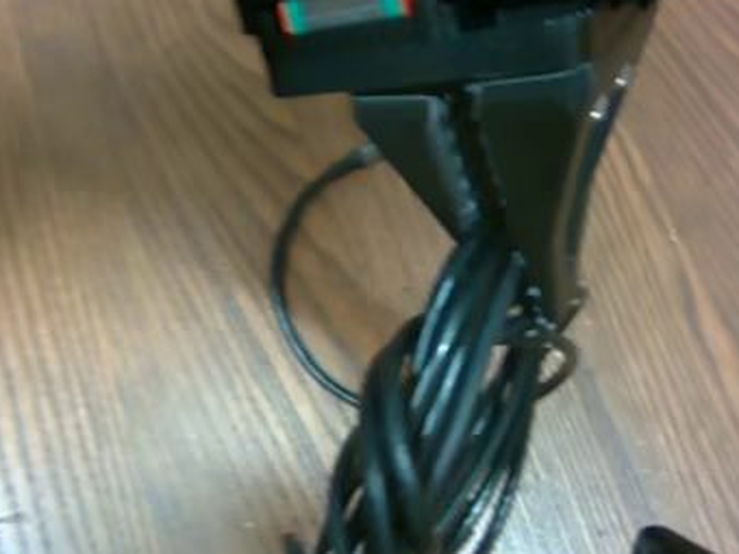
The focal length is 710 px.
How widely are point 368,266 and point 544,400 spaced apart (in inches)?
4.02

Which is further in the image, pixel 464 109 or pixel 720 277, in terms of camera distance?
pixel 720 277

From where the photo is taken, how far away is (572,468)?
0.326 m

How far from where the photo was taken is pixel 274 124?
1.164ft

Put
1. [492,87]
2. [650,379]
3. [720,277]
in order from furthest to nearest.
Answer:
1. [720,277]
2. [650,379]
3. [492,87]

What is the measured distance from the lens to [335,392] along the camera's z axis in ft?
1.042

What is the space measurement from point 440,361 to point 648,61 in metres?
0.314

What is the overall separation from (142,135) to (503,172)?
243mm

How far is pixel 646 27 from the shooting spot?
160 mm

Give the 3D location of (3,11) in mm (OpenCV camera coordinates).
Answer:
(-191, -139, 352)

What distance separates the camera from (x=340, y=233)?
1.124ft

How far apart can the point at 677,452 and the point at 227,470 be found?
0.205 meters

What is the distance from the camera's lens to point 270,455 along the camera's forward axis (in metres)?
0.306

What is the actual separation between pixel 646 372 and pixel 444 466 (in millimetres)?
228

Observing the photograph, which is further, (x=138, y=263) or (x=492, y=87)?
(x=138, y=263)

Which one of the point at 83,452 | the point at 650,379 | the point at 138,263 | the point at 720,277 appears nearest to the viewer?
the point at 83,452

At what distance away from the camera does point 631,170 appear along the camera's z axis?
0.377 m

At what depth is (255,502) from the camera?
299 millimetres

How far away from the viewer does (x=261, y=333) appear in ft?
1.055

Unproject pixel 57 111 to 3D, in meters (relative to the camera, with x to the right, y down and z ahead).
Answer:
(-0.156, -0.083, 0.339)

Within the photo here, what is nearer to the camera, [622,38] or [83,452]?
[622,38]

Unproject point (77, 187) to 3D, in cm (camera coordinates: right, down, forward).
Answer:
(-14.2, -4.3, 32.9)

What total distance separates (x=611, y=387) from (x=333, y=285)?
13.8 cm
